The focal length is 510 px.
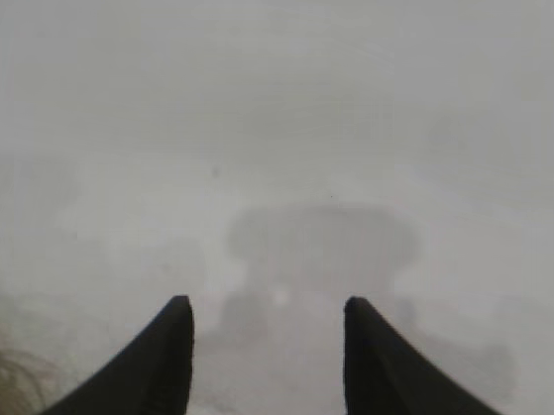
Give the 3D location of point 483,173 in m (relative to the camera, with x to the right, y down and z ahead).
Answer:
(0.096, -0.016, 0.239)

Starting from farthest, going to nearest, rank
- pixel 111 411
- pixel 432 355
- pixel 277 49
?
pixel 277 49 > pixel 432 355 > pixel 111 411

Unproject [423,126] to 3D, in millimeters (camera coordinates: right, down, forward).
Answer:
(71, -39, 245)

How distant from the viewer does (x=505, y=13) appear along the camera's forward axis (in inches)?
10.01

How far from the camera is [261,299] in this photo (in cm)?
23.8

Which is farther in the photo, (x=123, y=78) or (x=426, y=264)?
(x=123, y=78)

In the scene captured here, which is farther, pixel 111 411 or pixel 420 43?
pixel 420 43

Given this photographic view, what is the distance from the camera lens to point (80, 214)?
25.4cm

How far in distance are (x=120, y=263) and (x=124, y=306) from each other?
0.021 metres

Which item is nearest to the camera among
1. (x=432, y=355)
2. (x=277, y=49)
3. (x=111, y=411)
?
(x=111, y=411)

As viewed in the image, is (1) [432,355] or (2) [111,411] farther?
(1) [432,355]

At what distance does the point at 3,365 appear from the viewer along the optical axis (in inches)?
9.66

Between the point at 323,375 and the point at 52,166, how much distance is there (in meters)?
0.171

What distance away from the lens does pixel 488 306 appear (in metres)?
0.229

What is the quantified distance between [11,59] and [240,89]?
0.128 m

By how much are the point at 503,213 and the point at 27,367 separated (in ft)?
0.775

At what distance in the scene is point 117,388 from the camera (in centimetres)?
8.0

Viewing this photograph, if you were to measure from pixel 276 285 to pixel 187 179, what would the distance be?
0.225ft

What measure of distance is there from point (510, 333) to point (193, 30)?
0.214 metres

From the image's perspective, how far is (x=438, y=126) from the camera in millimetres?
245

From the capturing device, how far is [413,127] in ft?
0.806

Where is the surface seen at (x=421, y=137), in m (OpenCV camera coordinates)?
(0.069, -0.034, 0.244)

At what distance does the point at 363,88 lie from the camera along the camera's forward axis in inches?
9.91
